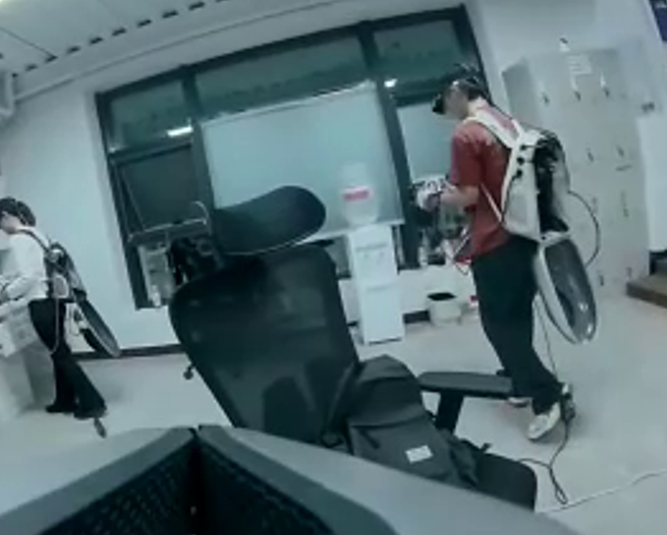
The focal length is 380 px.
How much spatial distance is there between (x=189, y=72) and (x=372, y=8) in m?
1.726

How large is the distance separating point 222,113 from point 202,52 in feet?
1.917

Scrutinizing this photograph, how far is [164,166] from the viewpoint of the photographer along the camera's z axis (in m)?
3.205

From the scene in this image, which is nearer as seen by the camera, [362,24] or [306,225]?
[306,225]

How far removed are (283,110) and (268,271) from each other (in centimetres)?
271.3

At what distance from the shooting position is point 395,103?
129.28 inches

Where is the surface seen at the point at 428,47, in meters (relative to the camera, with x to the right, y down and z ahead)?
(0.955, -1.927, 3.277)

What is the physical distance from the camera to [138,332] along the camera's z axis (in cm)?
314.7

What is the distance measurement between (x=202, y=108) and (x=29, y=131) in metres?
1.748

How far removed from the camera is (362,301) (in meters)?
2.892

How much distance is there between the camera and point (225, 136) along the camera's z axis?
322.3 cm

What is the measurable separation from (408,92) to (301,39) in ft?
3.486

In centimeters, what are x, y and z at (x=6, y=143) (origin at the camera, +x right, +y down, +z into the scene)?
(-310.8, -122.2, 268.3)

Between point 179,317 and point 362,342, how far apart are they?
2.395 m

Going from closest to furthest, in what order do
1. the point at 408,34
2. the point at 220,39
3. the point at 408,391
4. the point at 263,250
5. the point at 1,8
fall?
the point at 263,250, the point at 408,391, the point at 1,8, the point at 220,39, the point at 408,34

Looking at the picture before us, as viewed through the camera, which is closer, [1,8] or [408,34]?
[1,8]

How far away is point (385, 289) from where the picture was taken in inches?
114.67

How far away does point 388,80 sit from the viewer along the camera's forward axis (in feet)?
10.723

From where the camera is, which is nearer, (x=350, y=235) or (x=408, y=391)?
(x=408, y=391)

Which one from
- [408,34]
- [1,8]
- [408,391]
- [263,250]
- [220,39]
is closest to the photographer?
[263,250]

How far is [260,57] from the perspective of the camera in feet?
10.397

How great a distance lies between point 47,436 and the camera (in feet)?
5.992

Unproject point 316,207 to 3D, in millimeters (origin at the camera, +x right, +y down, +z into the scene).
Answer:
(-37, -145, 942)
